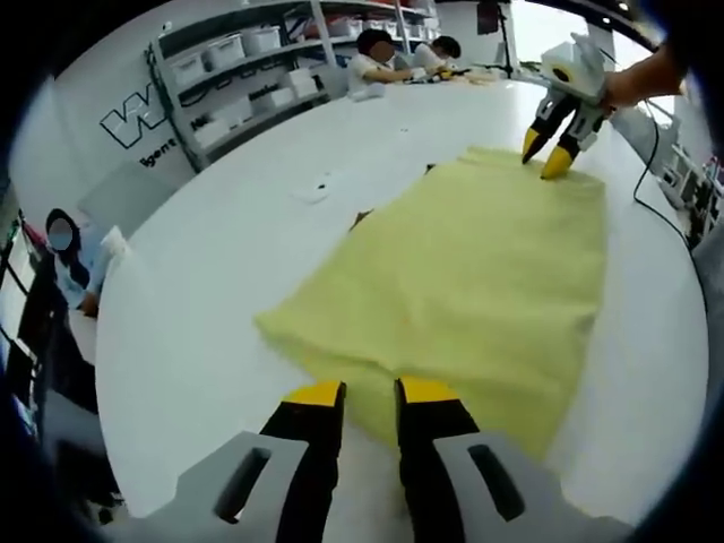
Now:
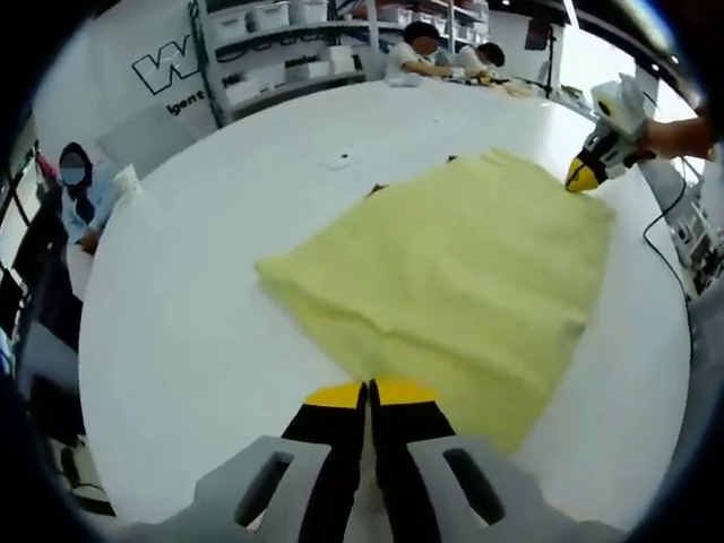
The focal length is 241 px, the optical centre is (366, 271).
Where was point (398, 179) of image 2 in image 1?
[380, 201]
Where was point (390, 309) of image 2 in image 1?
[395, 346]
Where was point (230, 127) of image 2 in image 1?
[205, 172]
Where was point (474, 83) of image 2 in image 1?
[436, 80]
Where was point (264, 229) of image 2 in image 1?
[255, 280]
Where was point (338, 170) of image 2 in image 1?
[317, 203]
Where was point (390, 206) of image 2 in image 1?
[376, 234]
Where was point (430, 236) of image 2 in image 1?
[422, 260]
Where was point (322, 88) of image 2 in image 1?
[289, 116]
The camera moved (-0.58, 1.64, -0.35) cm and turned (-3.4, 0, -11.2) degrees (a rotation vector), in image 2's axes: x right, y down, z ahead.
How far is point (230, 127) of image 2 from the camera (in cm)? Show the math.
In image 1: (205, 172)
Lens distortion: too large to triangulate
Estimated depth ≈ 55.5 cm
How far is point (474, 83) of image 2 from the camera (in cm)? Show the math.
In image 1: (436, 80)
Lens distortion: too large to triangulate
Estimated depth ≈ 80.8 cm
